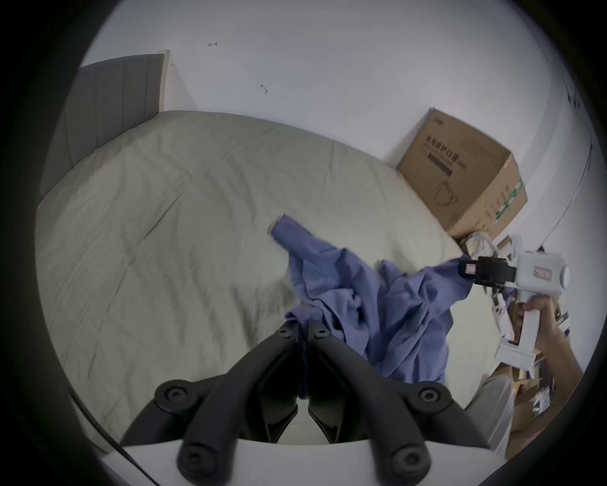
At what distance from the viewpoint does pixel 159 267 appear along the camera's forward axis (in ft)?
0.620

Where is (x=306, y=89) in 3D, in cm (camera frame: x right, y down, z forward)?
(1.4, -78.0, 68.7)

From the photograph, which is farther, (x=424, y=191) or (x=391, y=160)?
(x=391, y=160)

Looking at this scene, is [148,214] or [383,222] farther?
[383,222]

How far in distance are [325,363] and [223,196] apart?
0.326m

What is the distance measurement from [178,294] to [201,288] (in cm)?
3.1

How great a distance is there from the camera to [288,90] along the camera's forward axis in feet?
2.259

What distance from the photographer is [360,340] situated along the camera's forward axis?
0.632 ft

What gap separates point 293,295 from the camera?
0.238 m

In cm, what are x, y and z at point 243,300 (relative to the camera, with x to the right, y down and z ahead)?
(-7.6, 7.1, 21.0)

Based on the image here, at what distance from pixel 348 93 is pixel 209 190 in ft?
2.919

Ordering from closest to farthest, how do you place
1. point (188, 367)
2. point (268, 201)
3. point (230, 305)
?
point (188, 367) → point (230, 305) → point (268, 201)

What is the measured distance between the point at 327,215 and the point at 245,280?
0.228m

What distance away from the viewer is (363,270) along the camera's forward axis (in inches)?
10.09

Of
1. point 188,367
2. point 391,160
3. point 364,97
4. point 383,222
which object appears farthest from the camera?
point 391,160

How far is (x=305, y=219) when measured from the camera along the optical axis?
0.346m

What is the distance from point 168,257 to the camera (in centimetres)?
20.3

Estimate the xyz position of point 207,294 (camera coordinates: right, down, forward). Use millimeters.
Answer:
(-120, 63, 197)

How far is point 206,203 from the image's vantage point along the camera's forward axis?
0.942 ft

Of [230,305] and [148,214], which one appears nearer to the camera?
[230,305]

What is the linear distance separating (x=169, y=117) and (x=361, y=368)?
1.049 metres

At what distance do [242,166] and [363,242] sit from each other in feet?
1.107

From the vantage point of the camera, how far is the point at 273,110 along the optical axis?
764 mm
